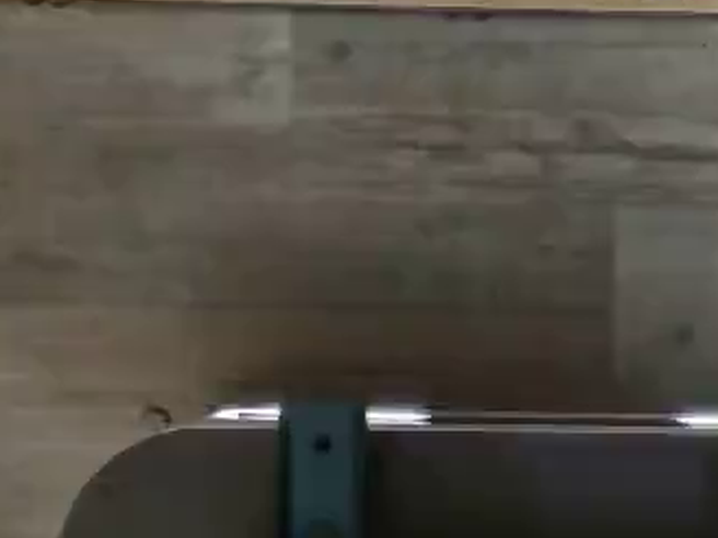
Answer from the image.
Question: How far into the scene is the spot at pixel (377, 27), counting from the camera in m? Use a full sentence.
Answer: The spot at pixel (377, 27) is at a depth of 0.992 metres.

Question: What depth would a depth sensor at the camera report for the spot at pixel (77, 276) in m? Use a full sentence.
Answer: Seen from the camera, the spot at pixel (77, 276) lies at a depth of 1.026 metres.

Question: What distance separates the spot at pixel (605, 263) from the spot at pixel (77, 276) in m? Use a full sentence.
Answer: The real-world distance between the spot at pixel (605, 263) and the spot at pixel (77, 276) is approximately 0.400 metres.

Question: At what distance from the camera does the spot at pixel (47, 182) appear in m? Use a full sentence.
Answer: The spot at pixel (47, 182) sits 1.026 metres from the camera.

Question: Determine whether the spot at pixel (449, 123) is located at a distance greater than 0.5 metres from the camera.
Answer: yep

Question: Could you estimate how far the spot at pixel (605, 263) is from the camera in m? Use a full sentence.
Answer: From the lens, the spot at pixel (605, 263) is about 0.978 metres away.

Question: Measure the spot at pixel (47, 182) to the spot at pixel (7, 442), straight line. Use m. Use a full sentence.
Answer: The distance separating the spot at pixel (47, 182) and the spot at pixel (7, 442) is roughly 0.200 metres.

